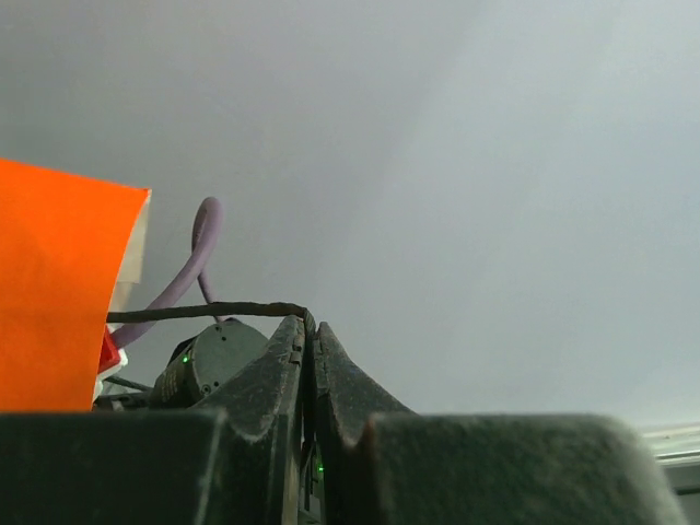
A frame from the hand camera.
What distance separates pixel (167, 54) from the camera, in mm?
499 mm
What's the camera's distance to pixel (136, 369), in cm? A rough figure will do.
71 cm
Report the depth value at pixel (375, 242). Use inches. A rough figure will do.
23 in
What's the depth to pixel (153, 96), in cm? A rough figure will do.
52 cm
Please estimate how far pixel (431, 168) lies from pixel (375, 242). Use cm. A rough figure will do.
11 cm
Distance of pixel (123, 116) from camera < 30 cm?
no
